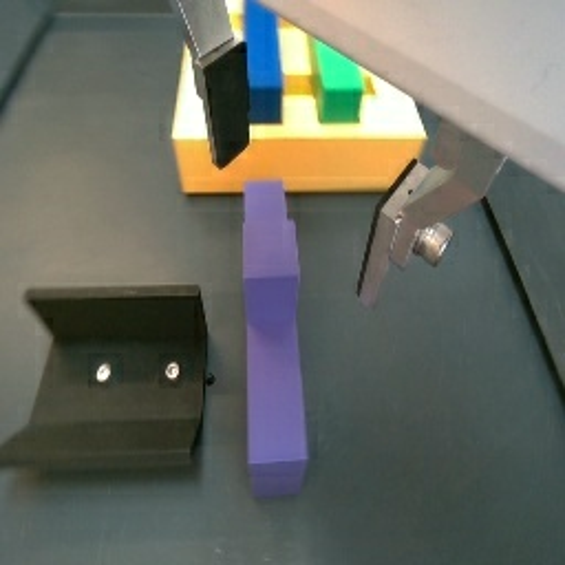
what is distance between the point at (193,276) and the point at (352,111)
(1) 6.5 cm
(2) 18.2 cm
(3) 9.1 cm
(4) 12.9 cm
2
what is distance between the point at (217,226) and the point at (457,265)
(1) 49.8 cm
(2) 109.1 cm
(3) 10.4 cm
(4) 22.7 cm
4
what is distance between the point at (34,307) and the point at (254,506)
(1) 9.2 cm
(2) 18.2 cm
2
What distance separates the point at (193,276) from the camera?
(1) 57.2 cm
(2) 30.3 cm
2
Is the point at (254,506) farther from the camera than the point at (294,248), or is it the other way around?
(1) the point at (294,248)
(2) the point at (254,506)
2
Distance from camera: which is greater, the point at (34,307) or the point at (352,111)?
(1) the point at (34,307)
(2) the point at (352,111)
2
